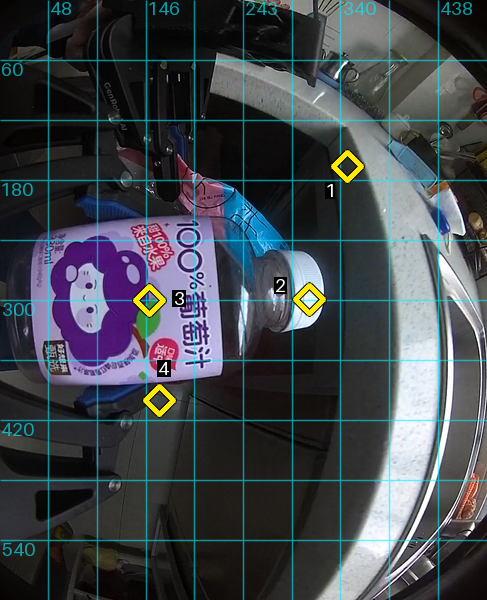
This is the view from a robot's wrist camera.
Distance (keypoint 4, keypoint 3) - 78.7 cm
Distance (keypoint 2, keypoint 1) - 18.4 cm
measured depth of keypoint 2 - 8.8 cm
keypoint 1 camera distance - 17.7 cm
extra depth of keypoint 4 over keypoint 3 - 66.6 cm
